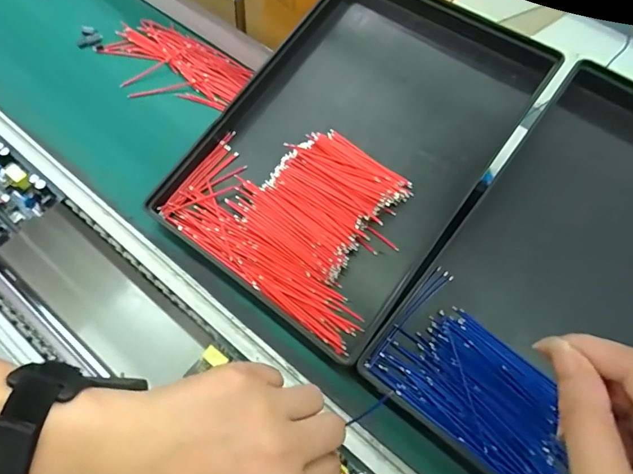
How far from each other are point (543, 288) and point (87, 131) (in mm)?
802

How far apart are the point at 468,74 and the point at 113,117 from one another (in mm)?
690

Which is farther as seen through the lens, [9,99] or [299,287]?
[9,99]

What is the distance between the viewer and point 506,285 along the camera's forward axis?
0.371 m

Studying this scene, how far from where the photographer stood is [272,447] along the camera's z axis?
0.684ft

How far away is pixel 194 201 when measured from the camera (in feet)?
1.119

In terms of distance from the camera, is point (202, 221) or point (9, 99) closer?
point (202, 221)

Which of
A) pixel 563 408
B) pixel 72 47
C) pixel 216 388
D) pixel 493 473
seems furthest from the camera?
pixel 72 47

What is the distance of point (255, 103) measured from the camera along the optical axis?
0.369m

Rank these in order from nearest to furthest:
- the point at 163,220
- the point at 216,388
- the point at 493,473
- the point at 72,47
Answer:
the point at 216,388, the point at 493,473, the point at 163,220, the point at 72,47

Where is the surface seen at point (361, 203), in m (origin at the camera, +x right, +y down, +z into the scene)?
(0.032, -0.025, 0.323)

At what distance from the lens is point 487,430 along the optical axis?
287 millimetres

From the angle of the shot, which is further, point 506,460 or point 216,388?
point 506,460

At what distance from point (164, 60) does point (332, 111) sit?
18.6 centimetres

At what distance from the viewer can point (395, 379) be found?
0.304 m

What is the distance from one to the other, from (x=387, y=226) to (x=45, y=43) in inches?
29.39

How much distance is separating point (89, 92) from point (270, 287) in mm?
692

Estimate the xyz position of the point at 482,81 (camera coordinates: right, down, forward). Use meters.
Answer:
(0.137, -0.129, 0.367)

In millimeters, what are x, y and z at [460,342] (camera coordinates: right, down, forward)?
(97, 71, 304)

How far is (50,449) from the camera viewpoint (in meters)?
0.196

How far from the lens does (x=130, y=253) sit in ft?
1.134

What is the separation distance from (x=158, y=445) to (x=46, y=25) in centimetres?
80.1

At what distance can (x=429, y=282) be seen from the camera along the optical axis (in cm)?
32.2
